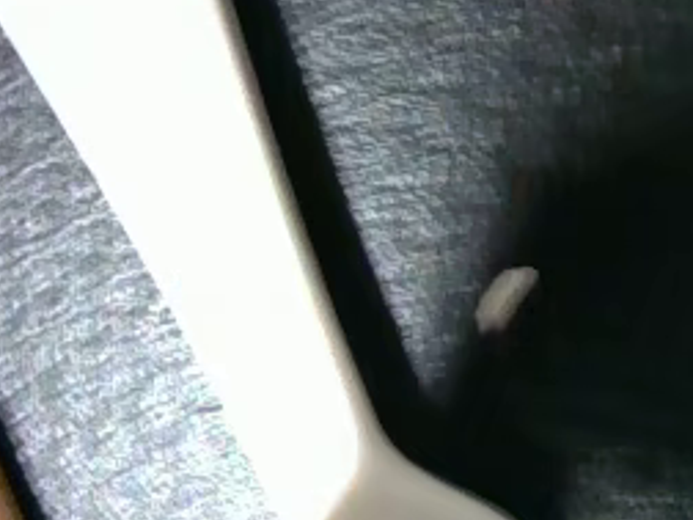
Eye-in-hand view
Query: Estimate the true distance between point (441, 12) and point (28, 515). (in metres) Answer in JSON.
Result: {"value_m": 0.074}
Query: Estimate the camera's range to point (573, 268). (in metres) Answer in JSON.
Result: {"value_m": 0.083}
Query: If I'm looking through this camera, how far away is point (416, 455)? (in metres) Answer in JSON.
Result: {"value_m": 0.091}
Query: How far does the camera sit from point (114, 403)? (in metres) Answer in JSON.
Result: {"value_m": 0.100}
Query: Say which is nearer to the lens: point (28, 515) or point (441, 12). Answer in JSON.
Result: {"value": "point (441, 12)"}
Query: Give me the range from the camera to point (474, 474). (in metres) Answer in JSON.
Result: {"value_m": 0.091}
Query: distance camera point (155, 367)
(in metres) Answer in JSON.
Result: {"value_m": 0.097}
